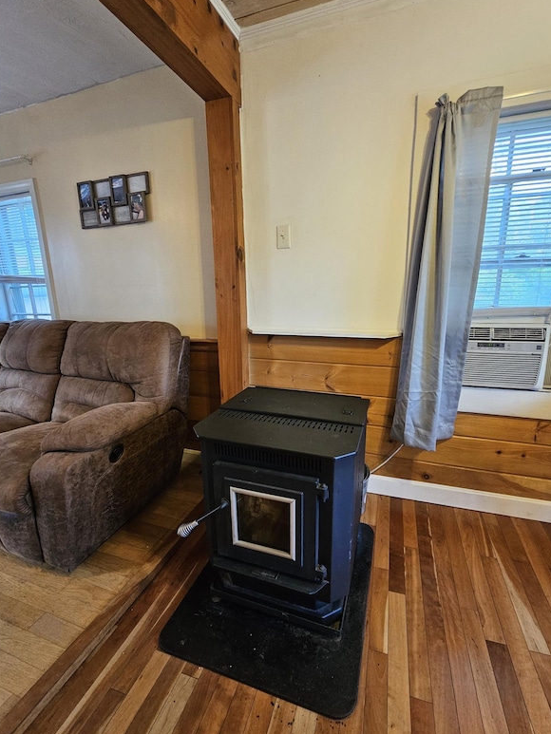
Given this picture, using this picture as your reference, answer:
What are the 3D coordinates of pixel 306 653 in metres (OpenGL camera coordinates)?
(0.10, -0.93, -1.09)

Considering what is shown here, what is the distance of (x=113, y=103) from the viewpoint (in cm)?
199

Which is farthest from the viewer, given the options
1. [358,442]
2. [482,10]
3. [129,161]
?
[129,161]

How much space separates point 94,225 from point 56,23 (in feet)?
3.24

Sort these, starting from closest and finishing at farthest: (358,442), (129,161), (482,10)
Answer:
(358,442) < (482,10) < (129,161)

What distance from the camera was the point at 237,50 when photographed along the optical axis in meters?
1.59

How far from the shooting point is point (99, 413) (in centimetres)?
147

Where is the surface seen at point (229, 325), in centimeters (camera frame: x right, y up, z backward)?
(-26, 24, -181)

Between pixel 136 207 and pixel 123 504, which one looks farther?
pixel 136 207

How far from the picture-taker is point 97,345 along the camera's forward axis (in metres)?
1.91

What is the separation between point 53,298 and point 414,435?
8.83 ft

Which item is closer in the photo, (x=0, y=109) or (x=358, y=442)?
(x=358, y=442)

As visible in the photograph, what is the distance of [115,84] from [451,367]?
2.58 metres

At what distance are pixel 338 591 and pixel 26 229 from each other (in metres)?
3.16

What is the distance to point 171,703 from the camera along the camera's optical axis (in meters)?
0.98

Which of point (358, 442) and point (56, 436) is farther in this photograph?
point (56, 436)

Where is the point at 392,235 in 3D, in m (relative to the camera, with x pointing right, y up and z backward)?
(0.58, 0.66, -1.55)

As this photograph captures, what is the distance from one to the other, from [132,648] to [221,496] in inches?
22.6

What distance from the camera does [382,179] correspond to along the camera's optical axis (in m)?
1.51

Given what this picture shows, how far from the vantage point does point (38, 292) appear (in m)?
2.64

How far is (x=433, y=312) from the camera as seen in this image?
148cm

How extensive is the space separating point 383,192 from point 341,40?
2.38ft

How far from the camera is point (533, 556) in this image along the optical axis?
4.70 feet
